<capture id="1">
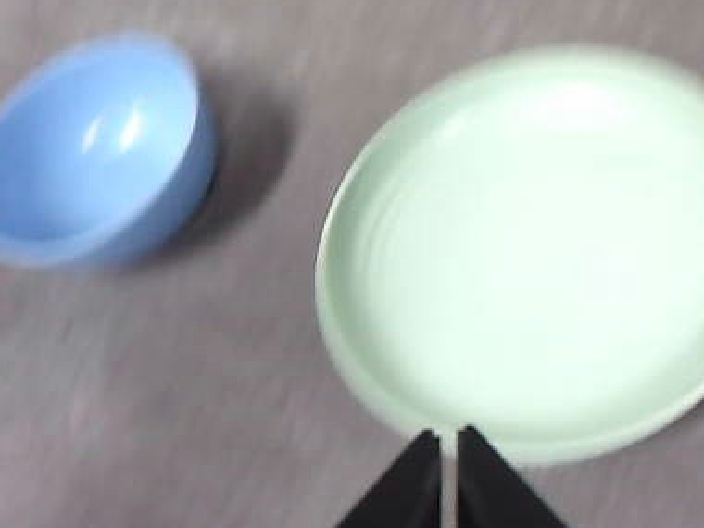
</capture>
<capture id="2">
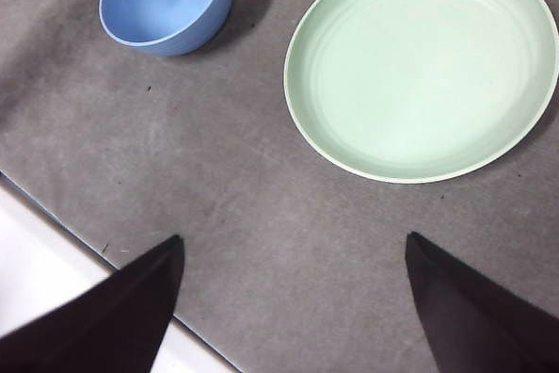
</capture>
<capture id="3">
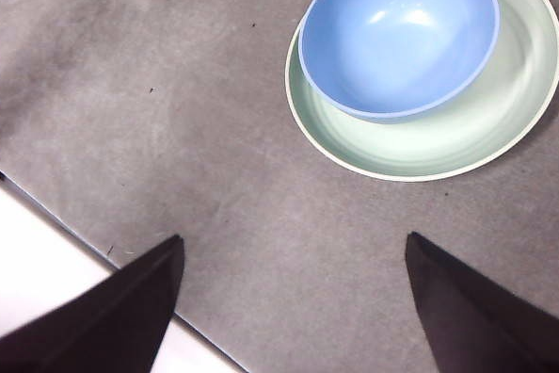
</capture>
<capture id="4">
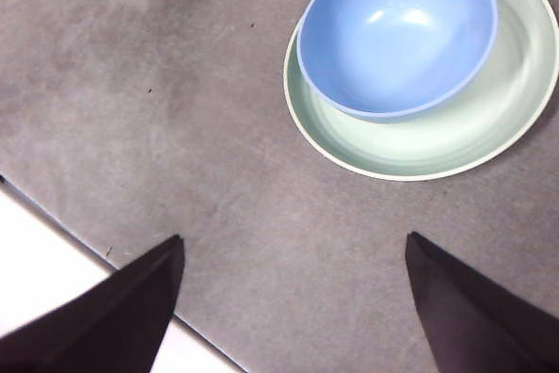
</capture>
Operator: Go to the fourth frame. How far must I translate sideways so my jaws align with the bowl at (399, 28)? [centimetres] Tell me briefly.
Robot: Probably 8.8 centimeters to the right.
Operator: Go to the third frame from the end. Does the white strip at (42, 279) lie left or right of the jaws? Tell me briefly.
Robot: Left, no doubt.
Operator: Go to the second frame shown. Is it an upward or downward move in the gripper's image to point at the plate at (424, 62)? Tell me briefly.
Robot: It's up.
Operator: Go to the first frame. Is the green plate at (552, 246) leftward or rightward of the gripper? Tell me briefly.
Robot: Should be right.
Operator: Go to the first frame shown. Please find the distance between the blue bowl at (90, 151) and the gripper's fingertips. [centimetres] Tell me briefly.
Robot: I estimate 42.7 centimeters.
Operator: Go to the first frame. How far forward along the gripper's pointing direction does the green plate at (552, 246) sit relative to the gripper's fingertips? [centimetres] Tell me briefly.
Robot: 25.0 centimeters more.
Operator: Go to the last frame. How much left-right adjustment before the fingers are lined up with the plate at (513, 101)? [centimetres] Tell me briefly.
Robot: Around 15.4 centimeters to the right.
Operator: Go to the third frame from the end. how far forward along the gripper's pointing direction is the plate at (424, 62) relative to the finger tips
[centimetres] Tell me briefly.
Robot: The plate at (424, 62): 23.7 centimeters.
